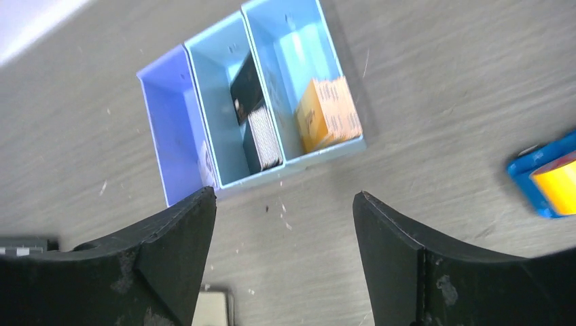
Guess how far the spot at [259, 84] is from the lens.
Approximately 0.306 m
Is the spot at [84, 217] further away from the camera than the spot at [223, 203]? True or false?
True
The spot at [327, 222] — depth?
Approximately 0.325 m
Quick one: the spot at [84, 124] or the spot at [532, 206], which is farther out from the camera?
The spot at [84, 124]
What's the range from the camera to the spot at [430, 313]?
Approximately 0.070 m
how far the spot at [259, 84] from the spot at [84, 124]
Approximately 0.362 m
